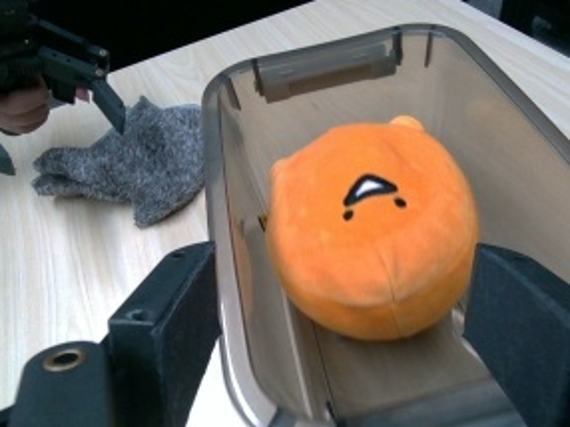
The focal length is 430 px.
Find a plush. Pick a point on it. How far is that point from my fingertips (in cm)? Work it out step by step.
Where the fingertips would meet: pixel (335, 264), depth ≈ 11.2 cm
Plush: pixel (373, 222), depth ≈ 20.7 cm
Ahead = object depth - fingertip depth = 20.7 - 11.2 = 9.5 cm
Right of the fingertips ≈ 2.6 cm
Down from the fingertips ≈ -1.5 cm
Distance = sqrt(ahead^2 + right^2 + down^2) = sqrt(9.5^2 + 2.6^2 + (-1.5)^2) = 10.0 cm
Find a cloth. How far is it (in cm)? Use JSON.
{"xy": [140, 166], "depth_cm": 37.8}
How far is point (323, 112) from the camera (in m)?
0.306
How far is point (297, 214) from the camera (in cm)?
23.5
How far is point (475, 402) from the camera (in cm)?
13.6
